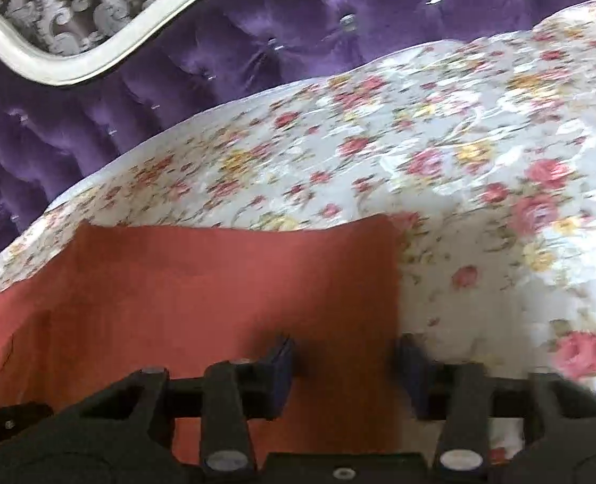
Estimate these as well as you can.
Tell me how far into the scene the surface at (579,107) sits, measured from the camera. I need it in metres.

Depth: 0.203 metres.

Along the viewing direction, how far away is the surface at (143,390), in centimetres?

Approximately 8.1 centimetres.

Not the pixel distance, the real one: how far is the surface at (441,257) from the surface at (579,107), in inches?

About 6.0 inches.

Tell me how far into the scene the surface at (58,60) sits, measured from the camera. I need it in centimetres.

51.8 centimetres, roughly.

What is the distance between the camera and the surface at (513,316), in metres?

Looks like 0.142 metres.

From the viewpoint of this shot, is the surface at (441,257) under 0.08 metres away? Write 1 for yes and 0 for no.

0

